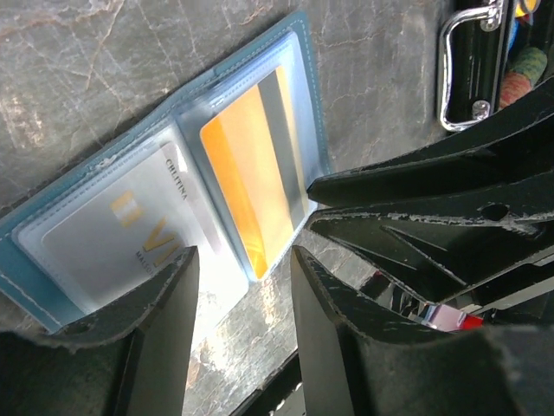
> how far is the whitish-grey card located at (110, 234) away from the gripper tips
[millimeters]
Looks like 52 mm.
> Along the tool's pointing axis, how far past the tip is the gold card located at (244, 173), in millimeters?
Looks like 31 mm.
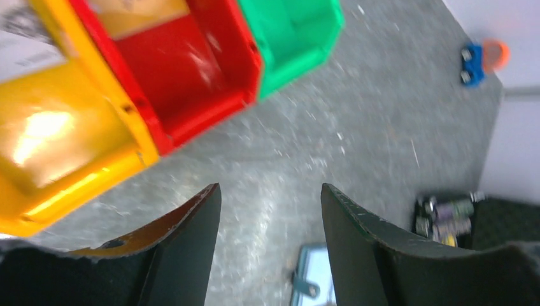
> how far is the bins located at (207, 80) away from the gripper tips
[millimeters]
Looks like 205 mm.
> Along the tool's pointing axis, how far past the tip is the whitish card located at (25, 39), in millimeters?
Looks like 126 mm.
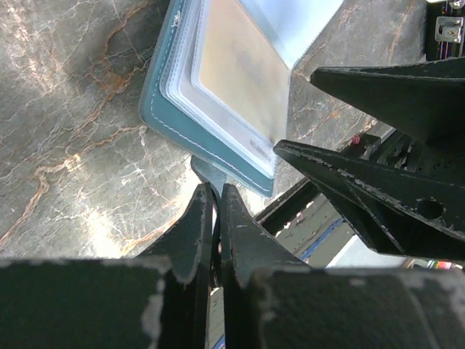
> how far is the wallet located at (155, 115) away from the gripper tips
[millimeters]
Looks like 40 mm.
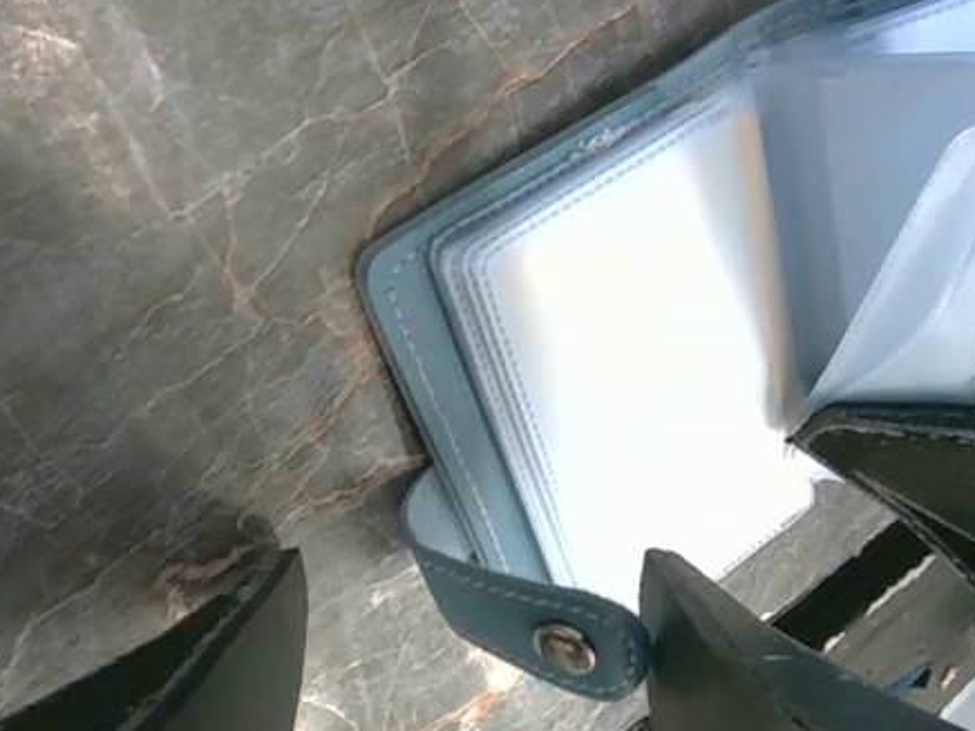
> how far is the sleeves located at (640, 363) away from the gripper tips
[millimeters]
Looks like 49 mm.
